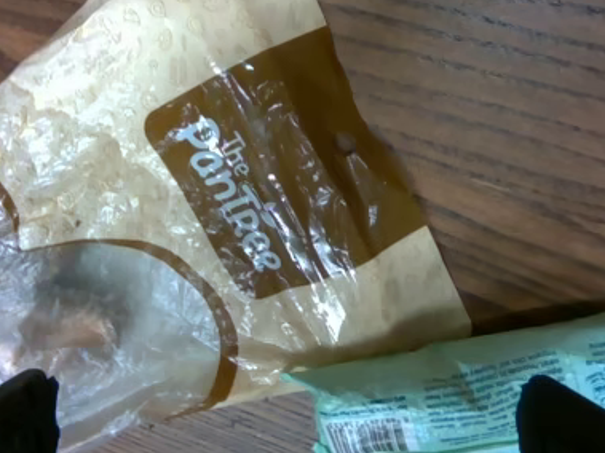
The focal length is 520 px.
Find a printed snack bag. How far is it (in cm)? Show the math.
Pixel: (142, 232)
Edge pixels: (37, 51), (150, 420)
Apparent size = √((150 − 37)² + (420 − 51)²) = 386 px
Real size ≈ 12.3 cm
Distance = focal length × real size ÷ apparent size = 520 × 12.3 ÷ 386 = 16.6 cm
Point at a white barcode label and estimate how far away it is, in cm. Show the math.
Pixel: (363, 437)
Edge pixels: (327, 441), (414, 436)
Apparent size = √((414 − 327)² + (441 − 436)²) = 87 px
Real size ≈ 2.8 cm
Distance = focal length × real size ÷ apparent size = 520 × 2.8 ÷ 87 = 16.7 cm
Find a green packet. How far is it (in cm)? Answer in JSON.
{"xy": [417, 444], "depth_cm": 15.7}
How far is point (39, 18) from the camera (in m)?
0.17
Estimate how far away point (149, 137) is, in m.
0.16
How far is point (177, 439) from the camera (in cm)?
20.2
